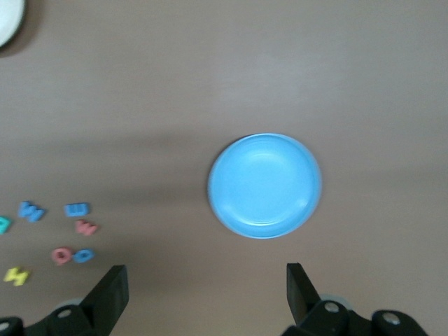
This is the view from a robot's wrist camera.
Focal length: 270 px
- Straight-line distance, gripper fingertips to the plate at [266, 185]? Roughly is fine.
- 35 cm.
